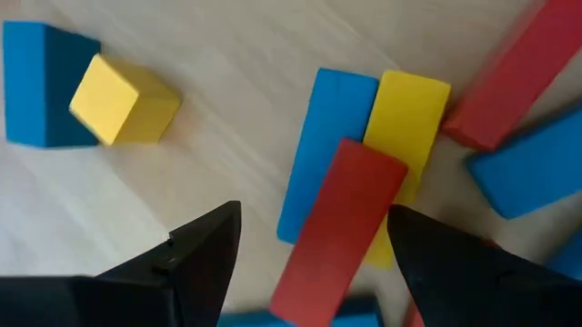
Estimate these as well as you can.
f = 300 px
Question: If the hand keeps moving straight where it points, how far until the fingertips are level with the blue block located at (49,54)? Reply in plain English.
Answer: Only counting the approach direction, the blue block located at (49,54) is forward of the fingertip plane by 5.7 centimeters.

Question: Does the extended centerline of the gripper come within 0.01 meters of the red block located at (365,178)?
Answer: nope

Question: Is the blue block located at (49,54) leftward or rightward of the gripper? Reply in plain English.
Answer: The side of the gripper that the blue block located at (49,54) is on is the left.

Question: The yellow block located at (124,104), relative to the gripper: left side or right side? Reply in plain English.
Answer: To reach the yellow block located at (124,104), the hand has to go left.

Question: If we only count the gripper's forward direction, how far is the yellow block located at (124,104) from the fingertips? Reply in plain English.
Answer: Along where the gripper points, the separation between its tips and the yellow block located at (124,104) is 3.5 centimeters.

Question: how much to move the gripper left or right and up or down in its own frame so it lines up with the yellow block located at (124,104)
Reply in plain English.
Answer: Aligning the claw with the yellow block located at (124,104) in the gripper frame takes 8.6 centimeters to the left and 3.7 centimeters up.

